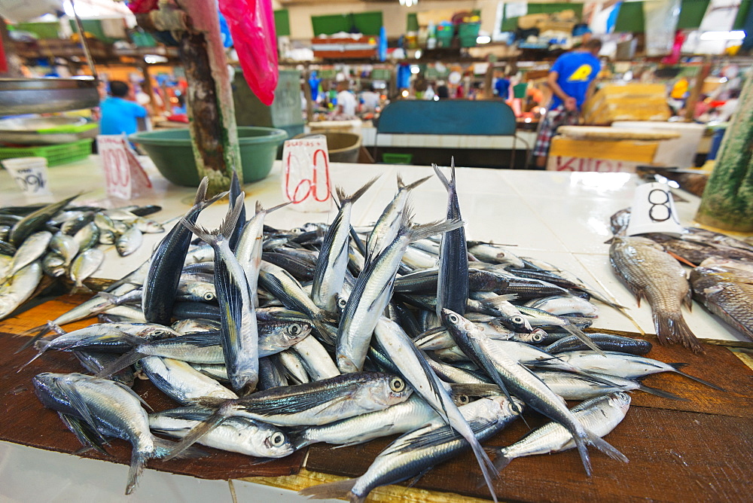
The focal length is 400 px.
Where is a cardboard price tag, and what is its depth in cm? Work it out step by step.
Position in the image: (306, 174)
Edge pixels: (303, 138), (311, 211)
Size in the image = sqrt((311 - 303)^2 + (211 - 138)^2) = 73 px
Real size ≈ 17.9 cm
Depth = focal length * real size / size in the image = 400 * 17.9 / 73 = 98.1 cm
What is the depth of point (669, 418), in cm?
51.4
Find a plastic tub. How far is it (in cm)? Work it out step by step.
Position in the image: (182, 153)
Edge pixels: (131, 141), (275, 151)
Size in the image = sqrt((275 - 131)^2 + (151 - 141)^2) = 144 px
Real size ≈ 42.7 cm
Depth = focal length * real size / size in the image = 400 * 42.7 / 144 = 118.6 cm
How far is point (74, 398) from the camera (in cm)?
51.1
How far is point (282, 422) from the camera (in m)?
0.48
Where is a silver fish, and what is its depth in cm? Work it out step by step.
Position in the image: (226, 433)
Edge pixels: (149, 416), (294, 448)
Size in the image = sqrt((294 - 149)^2 + (448 - 416)^2) = 148 px
Real size ≈ 17.5 cm
Depth = focal length * real size / size in the image = 400 * 17.5 / 148 = 47.3 cm
